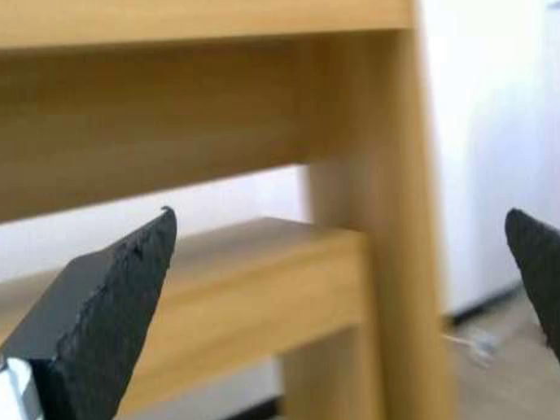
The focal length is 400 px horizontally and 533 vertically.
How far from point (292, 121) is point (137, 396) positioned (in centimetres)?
49.5

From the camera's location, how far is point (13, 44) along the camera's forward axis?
0.340m

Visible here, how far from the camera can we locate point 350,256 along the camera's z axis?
0.501 meters

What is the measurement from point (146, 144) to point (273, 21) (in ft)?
1.179

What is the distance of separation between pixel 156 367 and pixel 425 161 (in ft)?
1.189

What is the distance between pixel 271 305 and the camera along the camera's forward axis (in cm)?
45.9

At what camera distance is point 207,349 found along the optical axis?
43.0 centimetres

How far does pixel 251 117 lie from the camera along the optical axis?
0.754 m

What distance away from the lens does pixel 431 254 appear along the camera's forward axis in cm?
50.6

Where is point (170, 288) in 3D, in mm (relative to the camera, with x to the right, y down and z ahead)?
(-113, 62, 423)

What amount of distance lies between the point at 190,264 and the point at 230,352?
0.115 metres

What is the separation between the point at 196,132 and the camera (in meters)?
0.723

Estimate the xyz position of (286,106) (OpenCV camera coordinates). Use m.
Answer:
(0.014, -0.150, 0.775)

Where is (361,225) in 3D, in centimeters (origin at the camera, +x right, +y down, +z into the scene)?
(13.1, 1.9, 62.5)

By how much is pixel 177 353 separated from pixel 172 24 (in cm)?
24.5

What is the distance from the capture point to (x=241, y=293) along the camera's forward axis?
1.466ft

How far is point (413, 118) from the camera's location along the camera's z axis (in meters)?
0.493
